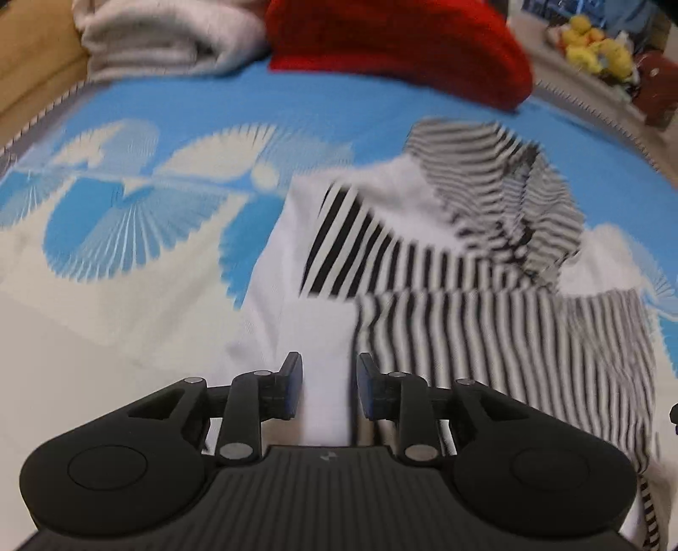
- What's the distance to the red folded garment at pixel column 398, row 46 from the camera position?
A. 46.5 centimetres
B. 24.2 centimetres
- A.
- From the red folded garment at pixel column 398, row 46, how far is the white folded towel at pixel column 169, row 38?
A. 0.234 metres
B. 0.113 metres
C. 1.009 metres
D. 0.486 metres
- D.
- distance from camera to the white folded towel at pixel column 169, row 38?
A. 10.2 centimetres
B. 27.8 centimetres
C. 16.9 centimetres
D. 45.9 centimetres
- D.
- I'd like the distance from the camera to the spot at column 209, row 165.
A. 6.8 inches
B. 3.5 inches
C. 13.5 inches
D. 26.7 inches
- C.
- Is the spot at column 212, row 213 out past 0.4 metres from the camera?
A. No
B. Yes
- A.
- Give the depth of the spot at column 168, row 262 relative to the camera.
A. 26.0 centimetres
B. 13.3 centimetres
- A.
